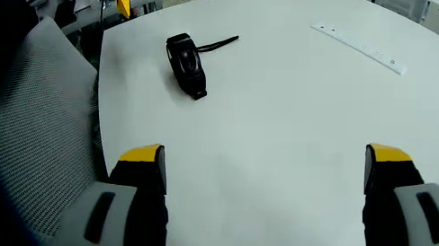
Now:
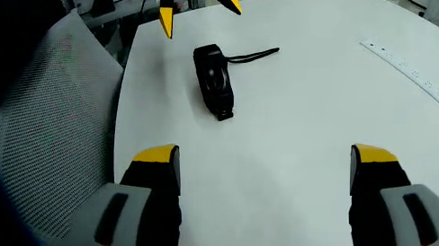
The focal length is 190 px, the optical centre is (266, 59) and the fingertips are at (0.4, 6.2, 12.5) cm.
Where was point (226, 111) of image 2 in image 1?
[200, 91]
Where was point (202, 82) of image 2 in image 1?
[176, 66]
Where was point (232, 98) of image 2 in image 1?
[204, 79]
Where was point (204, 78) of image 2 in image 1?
[179, 61]
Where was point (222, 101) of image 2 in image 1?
[196, 81]
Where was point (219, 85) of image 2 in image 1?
[193, 67]
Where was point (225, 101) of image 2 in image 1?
[198, 82]
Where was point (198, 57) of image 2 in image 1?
[171, 44]
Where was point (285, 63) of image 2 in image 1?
[247, 50]
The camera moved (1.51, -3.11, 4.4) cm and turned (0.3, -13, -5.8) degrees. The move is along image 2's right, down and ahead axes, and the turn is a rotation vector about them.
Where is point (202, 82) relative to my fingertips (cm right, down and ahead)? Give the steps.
Same point in image 1: (176, 66)
Lens distortion: too large to triangulate
Estimated depth ≈ 25.5 cm
Right of the camera ≈ -8.9 cm
Down from the camera ≈ 3.2 cm
From the fingertips = (right, down, depth) − fingertips = (-8.9, 3.2, 25.5) − (0.4, 6.2, 12.5) = (-9.3, -3.0, 13.0) cm
Between the fingers? no
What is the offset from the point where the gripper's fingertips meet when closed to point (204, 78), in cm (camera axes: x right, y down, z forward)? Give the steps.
Same point in image 1: (179, 61)
Lens distortion: too large to triangulate
Estimated depth ≈ 24.9 cm
Right of the camera ≈ -8.4 cm
Down from the camera ≈ 2.6 cm
From the fingertips = (right, down, depth) − fingertips = (-8.4, 2.6, 24.9) − (0.4, 6.2, 12.5) = (-8.8, -3.6, 12.4) cm
Between the fingers? no
